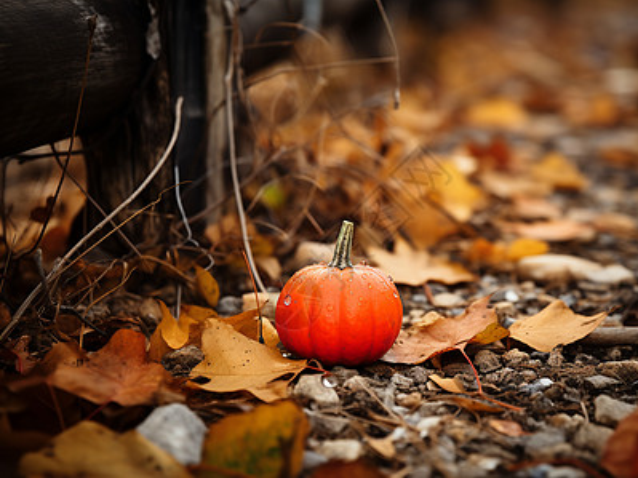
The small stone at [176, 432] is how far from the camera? Maybe 59.6 centimeters.
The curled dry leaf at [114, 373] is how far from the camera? Maybe 64.0 centimeters.
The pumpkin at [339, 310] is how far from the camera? Maybe 68.6 centimeters.
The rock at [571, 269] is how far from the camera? Maybe 92.6 centimeters.
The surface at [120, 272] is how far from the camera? Maybe 79.8 centimeters.
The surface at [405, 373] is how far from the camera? Maybe 71.8 centimeters.
